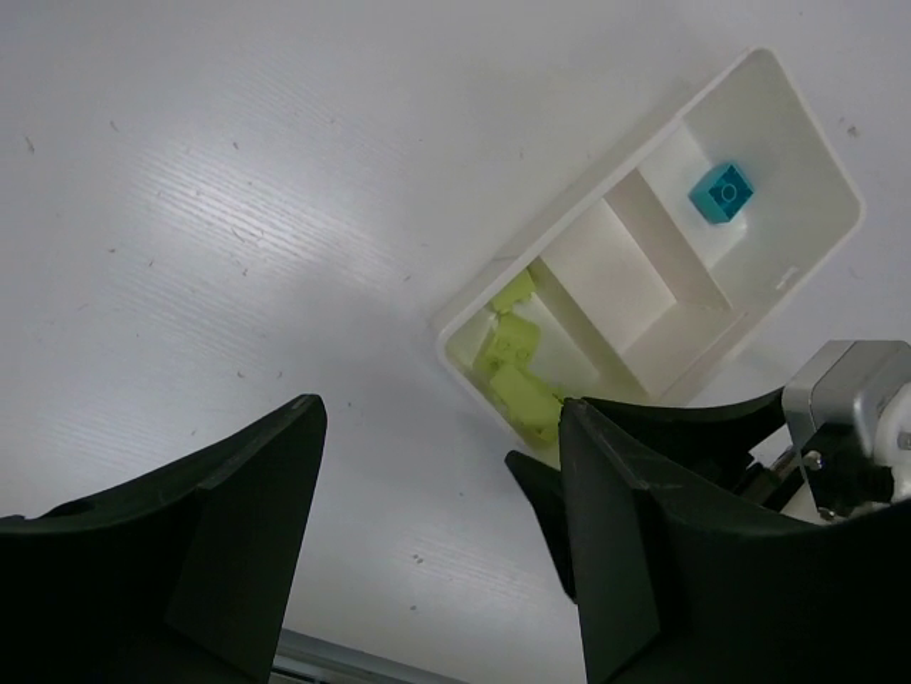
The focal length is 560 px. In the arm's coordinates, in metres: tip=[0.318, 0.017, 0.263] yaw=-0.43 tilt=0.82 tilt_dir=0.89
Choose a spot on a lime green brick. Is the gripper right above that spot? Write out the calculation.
Lime green brick: pixel (510, 342)
Spot straight below the gripper: (357, 337)
Error right in the picture ≈ 0.103 m
Error up in the picture ≈ -0.003 m
Picture right, in the arm's axes = (cos(yaw), sin(yaw)) = (cos(-0.43), sin(-0.43)) = (0.909, -0.417)
Picture up, in the arm's axes = (-sin(yaw), cos(yaw)) = (0.417, 0.909)
Move = error right * picture right + error up * picture up = 0.103 * (0.909, -0.417) + (-0.003) * (0.417, 0.909) = (0.092, -0.046) m
Goal = tip + move = (0.318, 0.017) + (0.092, -0.046) = (0.410, -0.029) m
Length of the move = sqrt(0.092^2 + (-0.046)^2) = 0.103 m
Lined up (within 0.02 m)? 0.103 >= 0.02, so no
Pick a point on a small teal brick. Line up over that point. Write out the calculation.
Small teal brick: pixel (719, 195)
Spot straight below the gripper: (357, 337)
Error right in the picture ≈ 0.268 m
Error up in the picture ≈ 0.104 m
Picture right, in the arm's axes = (cos(yaw), sin(yaw)) = (cos(-0.43), sin(-0.43)) = (0.909, -0.417)
Picture up, in the arm's axes = (-sin(yaw), cos(yaw)) = (0.417, 0.909)
Move = error right * picture right + error up * picture up = 0.268 * (0.909, -0.417) + 0.104 * (0.417, 0.909) = (0.287, -0.017) m
Goal = tip + move = (0.318, 0.017) + (0.287, -0.017) = (0.605, 0.000) m
Length of the move = sqrt(0.287^2 + (-0.017)^2) = 0.288 m
Lined up already (within 0.02 m)? 0.288 >= 0.02, so no
